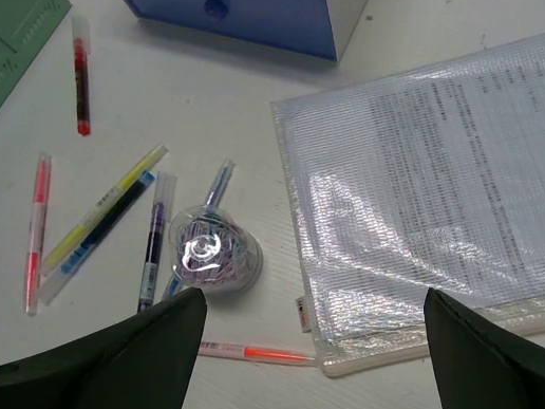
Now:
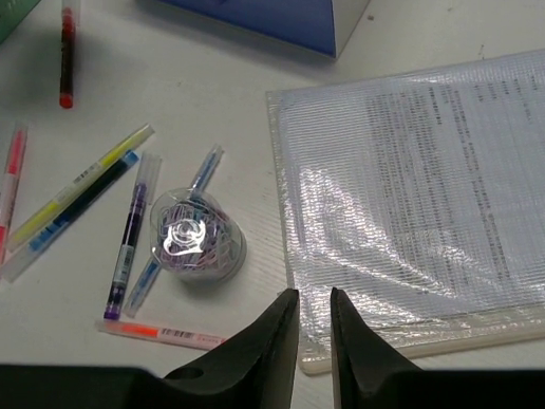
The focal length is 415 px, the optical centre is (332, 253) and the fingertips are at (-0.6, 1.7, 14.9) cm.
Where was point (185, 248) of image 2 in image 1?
[203, 263]
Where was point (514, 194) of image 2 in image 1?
[525, 185]
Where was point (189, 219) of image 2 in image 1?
[205, 235]
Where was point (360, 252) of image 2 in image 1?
[373, 254]
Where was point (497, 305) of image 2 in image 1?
[513, 298]
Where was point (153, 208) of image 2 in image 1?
[171, 226]
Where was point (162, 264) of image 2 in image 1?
[183, 280]
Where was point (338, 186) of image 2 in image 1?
[347, 190]
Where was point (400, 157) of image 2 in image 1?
[407, 157]
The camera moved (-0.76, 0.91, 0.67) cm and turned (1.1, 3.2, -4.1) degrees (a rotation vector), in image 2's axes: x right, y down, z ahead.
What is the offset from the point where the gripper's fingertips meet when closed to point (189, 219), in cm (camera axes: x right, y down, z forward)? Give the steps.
In image 1: (205, 235)
Lens distortion: small
Corrected for the turn = (205, 235) rotated by (-1.1, -3.2, 4.1) degrees = (181, 233)
Disparity in y = 233 - 219 = 14 px
Pixels from centre = 233 - 253 = -20 px
Depth = (focal length · move down - pixels from centre · move ahead) / disparity = (415 · 0.91 - (-20) · 0.67) / 14 = (377.65 - (-13.4)) / 14 = 391.05 / 14 = 27.9 cm
Right of the camera = (x - centre x) · depth / focal length = (189 - 332) · 27.9 / 415 = -9.6 cm
Down from the camera = (y - centre y) · depth / focal length = (219 - 253) · 27.9 / 415 = -2.3 cm
Offset = (right, down, depth) - fingertips = (-9.6, -2.3, 27.9) - (-0.6, 1.7, 14.9) = (-9.0, -4.0, 13.0) cm
Between the fingers? no
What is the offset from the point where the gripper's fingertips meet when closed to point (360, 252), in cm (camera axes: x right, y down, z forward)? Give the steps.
In image 1: (373, 254)
Lens distortion: small
Corrected for the turn = (373, 254) rotated by (-1.1, -3.2, 4.1) degrees = (349, 264)
Disparity in y = 264 - 252 = 12 px
Pixels from centre = 264 - 253 = 11 px
Depth = (focal length · move down - pixels from centre · move ahead) / disparity = (415 · 0.91 - 11 · 0.67) / 12 = (377.65 - 7.37) / 12 = 370.28 / 12 = 30.9 cm
Right of the camera = (x - centre x) · depth / focal length = (360 - 332) · 30.9 / 415 = 2.1 cm
Down from the camera = (y - centre y) · depth / focal length = (252 - 253) · 30.9 / 415 = -0.1 cm
Offset = (right, down, depth) - fingertips = (2.1, -0.1, 30.9) - (-0.6, 1.7, 14.9) = (2.7, -1.8, 16.0) cm
Between the fingers? no
